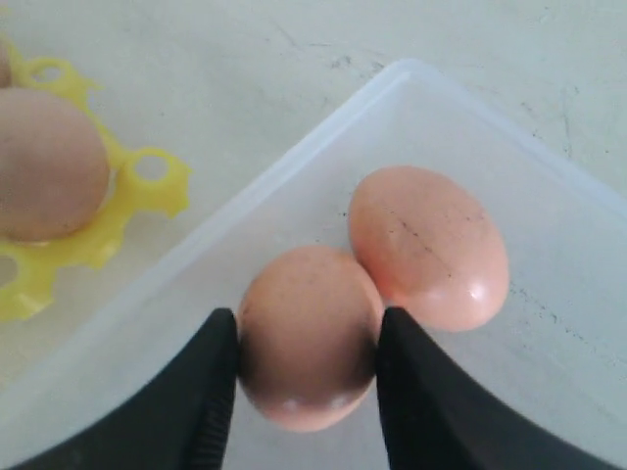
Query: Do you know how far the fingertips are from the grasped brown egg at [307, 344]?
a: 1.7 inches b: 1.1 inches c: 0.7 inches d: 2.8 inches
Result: c
